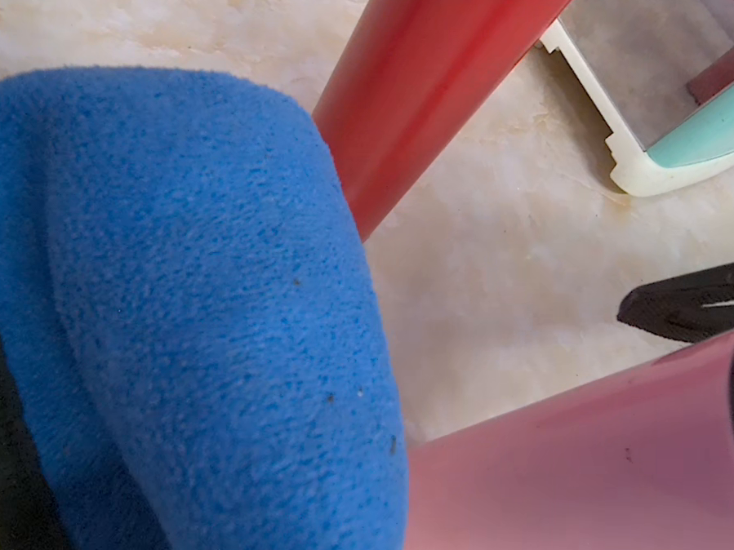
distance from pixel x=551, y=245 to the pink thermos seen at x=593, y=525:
29.0cm
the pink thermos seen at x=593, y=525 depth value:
14.9cm
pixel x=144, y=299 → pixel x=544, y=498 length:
13.7cm
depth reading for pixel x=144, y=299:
6.9cm
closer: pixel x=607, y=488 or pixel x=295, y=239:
Pixel x=295, y=239
